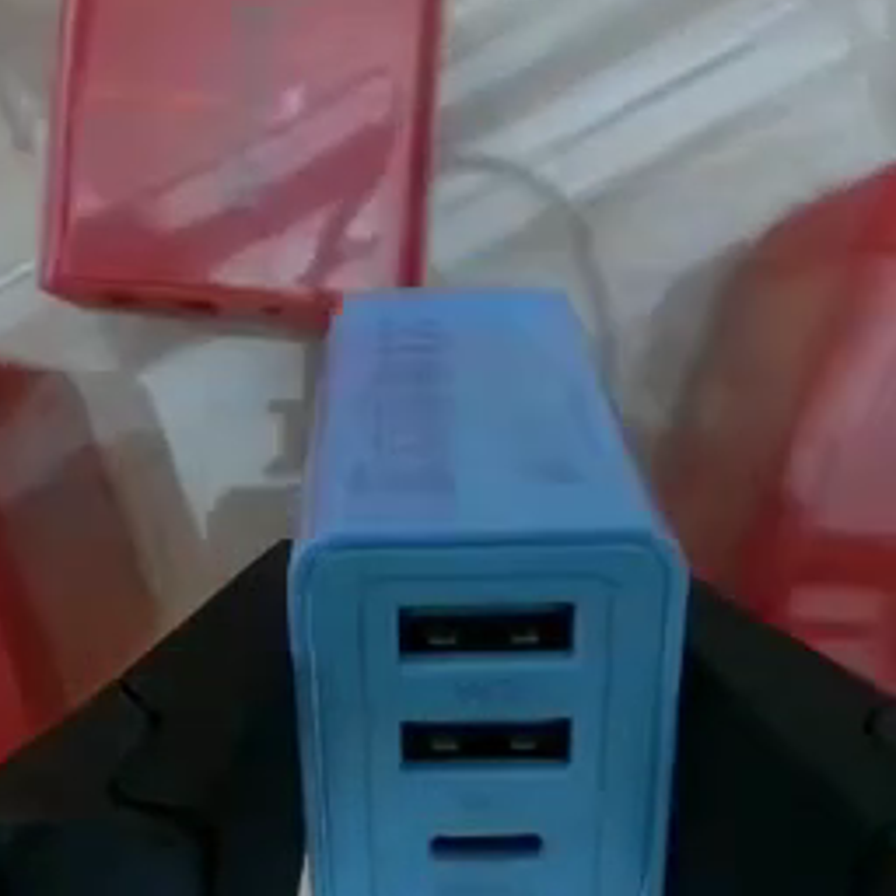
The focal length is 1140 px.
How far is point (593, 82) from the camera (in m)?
0.163
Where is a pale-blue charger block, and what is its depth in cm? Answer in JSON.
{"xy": [477, 593], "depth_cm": 7.5}
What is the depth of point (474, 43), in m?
0.164
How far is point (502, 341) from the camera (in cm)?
10.8
